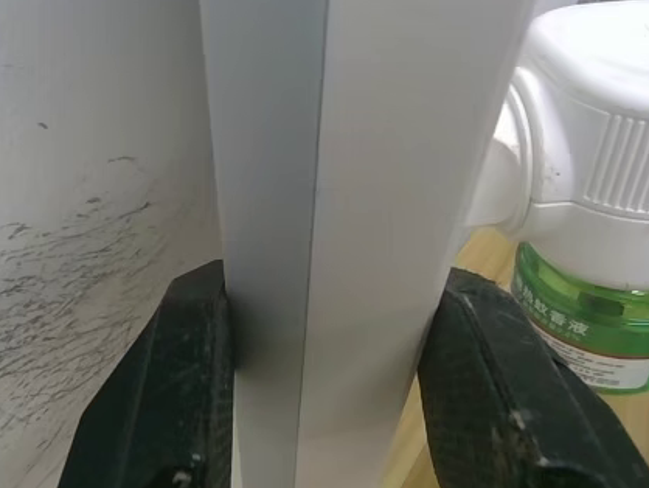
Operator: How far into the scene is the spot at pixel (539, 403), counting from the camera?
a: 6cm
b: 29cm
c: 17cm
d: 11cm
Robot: a
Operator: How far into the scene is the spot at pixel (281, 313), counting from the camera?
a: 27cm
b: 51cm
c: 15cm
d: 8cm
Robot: d
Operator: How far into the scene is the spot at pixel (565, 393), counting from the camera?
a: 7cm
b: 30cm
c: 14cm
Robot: a
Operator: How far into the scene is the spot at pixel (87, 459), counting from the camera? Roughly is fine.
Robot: 6cm.
